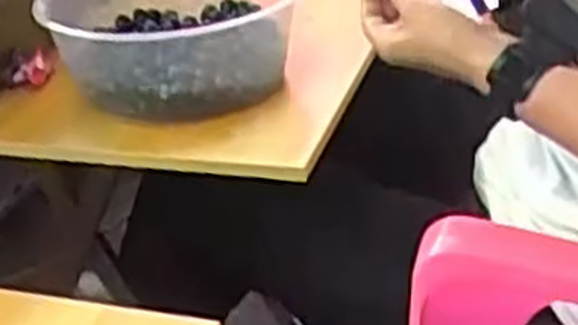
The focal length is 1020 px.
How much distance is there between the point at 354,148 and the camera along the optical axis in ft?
2.87

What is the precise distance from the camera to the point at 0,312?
642mm

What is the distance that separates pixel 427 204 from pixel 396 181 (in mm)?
40

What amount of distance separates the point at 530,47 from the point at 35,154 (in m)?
0.40

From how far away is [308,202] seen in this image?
933 millimetres

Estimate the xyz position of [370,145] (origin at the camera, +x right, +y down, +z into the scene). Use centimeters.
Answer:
(6.8, -1.5, 87.3)

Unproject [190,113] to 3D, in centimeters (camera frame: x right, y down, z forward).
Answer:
(-8.3, -4.1, 85.3)

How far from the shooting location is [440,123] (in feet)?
2.79

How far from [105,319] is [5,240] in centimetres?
93.3

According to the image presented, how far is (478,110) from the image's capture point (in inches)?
32.64

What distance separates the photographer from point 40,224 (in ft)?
4.81

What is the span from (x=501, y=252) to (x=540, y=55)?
0.15m

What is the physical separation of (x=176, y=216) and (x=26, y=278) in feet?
2.12

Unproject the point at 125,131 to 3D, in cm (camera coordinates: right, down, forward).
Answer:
(-13.8, -2.6, 84.8)

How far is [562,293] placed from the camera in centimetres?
71.3

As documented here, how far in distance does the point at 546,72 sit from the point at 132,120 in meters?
0.33

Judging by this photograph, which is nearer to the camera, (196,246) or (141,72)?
(141,72)

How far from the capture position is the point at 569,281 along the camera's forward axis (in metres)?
0.71

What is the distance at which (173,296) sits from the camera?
3.639 ft
